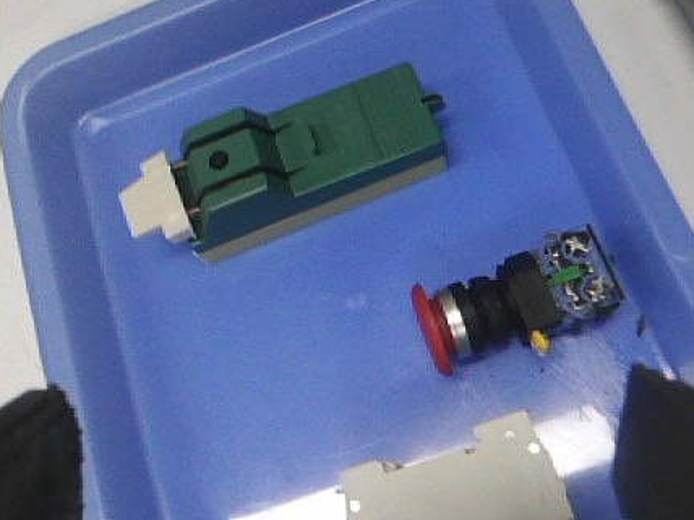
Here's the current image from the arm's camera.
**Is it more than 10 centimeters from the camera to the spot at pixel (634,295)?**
yep

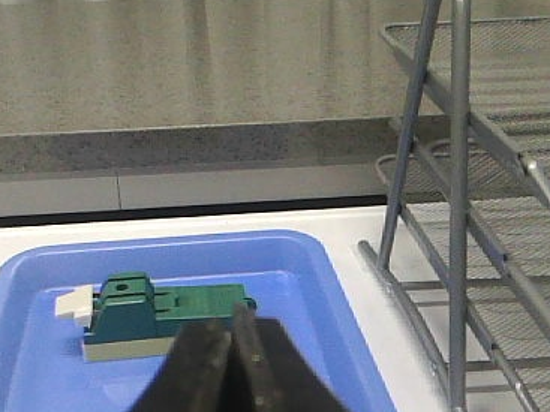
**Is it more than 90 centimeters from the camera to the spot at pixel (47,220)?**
nope

